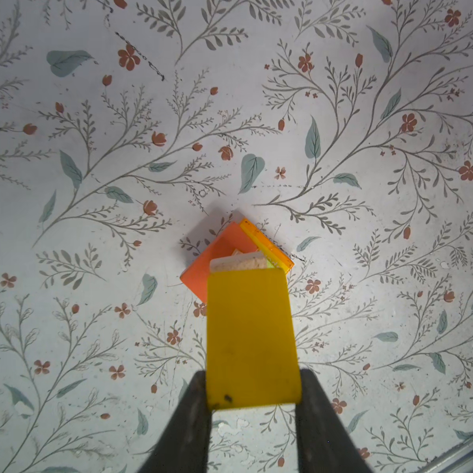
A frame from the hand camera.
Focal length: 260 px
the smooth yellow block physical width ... 0.029 meters
